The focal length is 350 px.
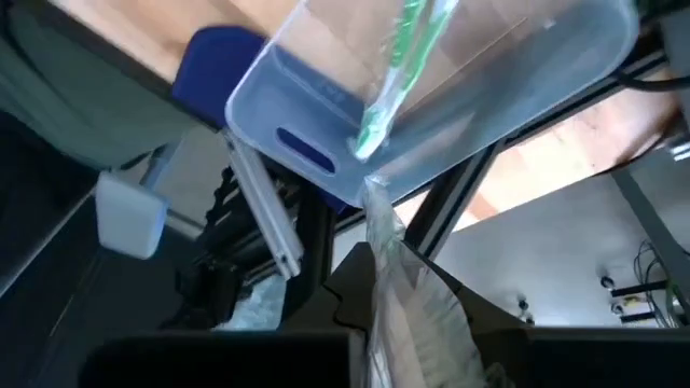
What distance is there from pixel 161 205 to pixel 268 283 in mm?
206

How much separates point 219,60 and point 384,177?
6.50 inches

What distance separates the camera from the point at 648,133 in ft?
1.000

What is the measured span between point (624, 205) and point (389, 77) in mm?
2016

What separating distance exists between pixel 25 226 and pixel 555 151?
71.7 centimetres

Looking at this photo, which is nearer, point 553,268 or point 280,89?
point 280,89

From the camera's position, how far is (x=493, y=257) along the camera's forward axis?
2155mm

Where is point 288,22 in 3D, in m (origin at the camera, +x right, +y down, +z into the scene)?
(-0.045, -0.122, 0.246)

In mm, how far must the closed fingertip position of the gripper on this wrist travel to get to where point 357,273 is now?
30

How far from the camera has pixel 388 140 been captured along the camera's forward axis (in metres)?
0.301

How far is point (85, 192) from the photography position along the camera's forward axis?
1.986 feet

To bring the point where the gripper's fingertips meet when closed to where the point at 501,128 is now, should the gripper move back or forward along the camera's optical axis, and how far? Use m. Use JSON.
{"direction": "forward", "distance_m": 0.111}

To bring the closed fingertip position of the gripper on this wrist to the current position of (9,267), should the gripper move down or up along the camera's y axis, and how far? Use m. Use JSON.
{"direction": "down", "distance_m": 0.093}

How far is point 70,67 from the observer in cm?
43.3

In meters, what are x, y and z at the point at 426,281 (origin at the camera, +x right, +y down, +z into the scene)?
(0.016, 0.019, 0.076)

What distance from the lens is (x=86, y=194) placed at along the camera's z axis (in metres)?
0.607

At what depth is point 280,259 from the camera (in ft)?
1.042

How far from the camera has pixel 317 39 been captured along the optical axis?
0.255 meters

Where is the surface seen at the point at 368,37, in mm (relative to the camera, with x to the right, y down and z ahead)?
(12, -113, 251)

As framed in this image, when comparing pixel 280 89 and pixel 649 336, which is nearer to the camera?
pixel 649 336

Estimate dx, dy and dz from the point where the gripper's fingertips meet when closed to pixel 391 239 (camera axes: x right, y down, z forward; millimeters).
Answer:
(1, -5, -6)

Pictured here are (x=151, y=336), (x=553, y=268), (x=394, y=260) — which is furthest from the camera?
(x=553, y=268)

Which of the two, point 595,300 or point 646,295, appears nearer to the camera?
point 646,295

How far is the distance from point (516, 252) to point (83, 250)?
6.950ft

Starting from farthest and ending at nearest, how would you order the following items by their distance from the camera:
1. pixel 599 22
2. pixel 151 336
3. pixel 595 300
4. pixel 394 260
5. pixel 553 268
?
1. pixel 595 300
2. pixel 553 268
3. pixel 599 22
4. pixel 394 260
5. pixel 151 336

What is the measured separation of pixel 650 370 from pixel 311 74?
0.881ft

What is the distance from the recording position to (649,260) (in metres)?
2.138
